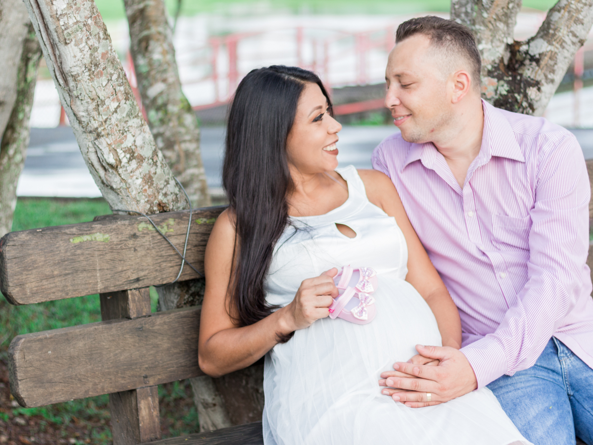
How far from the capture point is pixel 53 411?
3.78 meters

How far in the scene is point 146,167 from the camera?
2542 millimetres

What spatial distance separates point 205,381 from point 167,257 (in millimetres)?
683

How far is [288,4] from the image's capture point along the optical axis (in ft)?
102

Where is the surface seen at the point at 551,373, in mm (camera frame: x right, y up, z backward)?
(923, -549, -2439)

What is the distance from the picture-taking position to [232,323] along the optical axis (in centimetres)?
240

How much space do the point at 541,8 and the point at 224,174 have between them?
26658mm

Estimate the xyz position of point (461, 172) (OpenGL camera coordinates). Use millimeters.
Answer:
(650, 199, -2652)

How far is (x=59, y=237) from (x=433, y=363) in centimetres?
131

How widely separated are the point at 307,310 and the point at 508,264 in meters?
0.89

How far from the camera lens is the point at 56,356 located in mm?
2295

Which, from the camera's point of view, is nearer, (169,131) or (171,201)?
(171,201)

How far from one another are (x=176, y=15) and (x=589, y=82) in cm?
1204

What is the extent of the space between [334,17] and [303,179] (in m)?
26.3

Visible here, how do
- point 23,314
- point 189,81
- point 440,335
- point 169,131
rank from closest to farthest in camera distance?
point 440,335 < point 169,131 < point 23,314 < point 189,81

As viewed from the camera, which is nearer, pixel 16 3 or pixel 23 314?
pixel 16 3

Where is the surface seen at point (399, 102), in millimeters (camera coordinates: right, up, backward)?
(392, 459, -2563)

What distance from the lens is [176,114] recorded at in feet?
12.1

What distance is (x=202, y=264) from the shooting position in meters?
2.59

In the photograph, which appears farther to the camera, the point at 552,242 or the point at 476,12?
the point at 476,12

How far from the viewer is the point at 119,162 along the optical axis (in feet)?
8.07

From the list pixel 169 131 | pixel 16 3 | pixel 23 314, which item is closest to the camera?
pixel 16 3

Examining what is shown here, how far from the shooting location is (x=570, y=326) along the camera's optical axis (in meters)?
2.51
